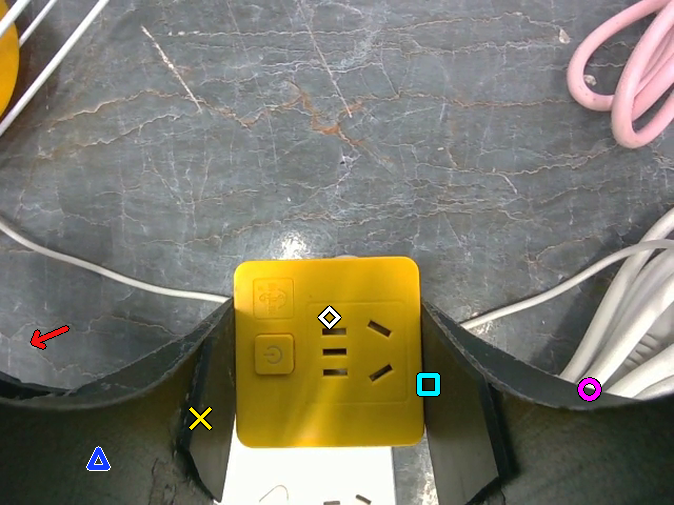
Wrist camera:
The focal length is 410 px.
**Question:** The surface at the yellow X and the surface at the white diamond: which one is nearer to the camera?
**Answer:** surface at the yellow X

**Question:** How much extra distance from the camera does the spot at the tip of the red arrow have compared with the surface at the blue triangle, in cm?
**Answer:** 20.0

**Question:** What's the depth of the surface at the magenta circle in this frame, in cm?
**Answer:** 7.2

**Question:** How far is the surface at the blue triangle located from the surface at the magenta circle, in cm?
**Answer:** 8.0

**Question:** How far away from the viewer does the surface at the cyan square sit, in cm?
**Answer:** 12.2

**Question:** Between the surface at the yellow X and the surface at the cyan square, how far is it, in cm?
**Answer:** 6.5

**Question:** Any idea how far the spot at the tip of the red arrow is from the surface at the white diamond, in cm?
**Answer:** 23.1

